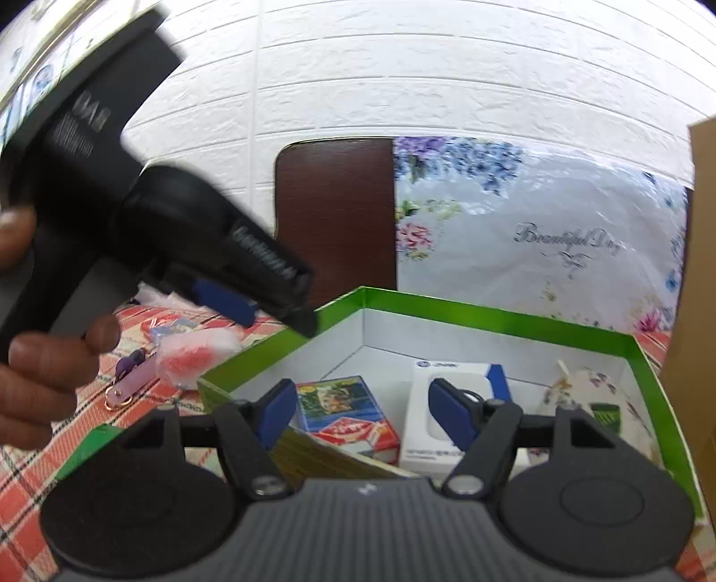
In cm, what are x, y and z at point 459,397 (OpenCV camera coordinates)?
(3.2, 3.0, 10.9)

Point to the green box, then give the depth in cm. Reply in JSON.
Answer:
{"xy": [492, 313], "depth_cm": 27.5}

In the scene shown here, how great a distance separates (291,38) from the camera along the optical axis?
36.4cm

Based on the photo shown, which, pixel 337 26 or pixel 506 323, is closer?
pixel 506 323

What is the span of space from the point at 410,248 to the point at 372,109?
0.197 meters

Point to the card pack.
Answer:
(347, 413)

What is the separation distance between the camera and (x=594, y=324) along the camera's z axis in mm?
403

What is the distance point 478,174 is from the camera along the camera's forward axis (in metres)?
0.374

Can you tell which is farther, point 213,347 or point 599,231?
point 599,231

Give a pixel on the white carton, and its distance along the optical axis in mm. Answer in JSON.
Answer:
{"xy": [418, 418], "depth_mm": 198}

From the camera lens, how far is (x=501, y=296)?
41.7cm

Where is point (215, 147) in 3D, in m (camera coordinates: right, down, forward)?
(-0.233, -0.250, 0.431)

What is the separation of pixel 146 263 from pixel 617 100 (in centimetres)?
59.1

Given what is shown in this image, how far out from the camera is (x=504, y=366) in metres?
0.270

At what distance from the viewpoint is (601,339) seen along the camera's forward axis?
239 millimetres

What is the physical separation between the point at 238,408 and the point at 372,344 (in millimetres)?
250

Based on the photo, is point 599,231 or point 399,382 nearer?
point 399,382

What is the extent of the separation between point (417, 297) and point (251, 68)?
426 mm

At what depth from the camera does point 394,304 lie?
0.319 meters

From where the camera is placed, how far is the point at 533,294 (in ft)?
1.341
